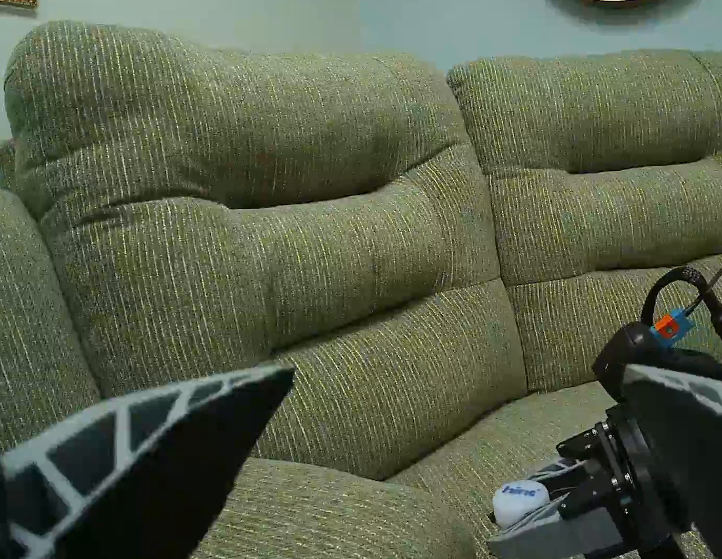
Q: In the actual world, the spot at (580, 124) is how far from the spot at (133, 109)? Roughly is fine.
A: About 31 inches
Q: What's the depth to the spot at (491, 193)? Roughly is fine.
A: About 37 inches
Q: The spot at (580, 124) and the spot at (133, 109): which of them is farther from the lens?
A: The spot at (580, 124)
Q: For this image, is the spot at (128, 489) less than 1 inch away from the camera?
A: Nope
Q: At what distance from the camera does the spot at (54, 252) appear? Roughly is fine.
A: About 25 inches
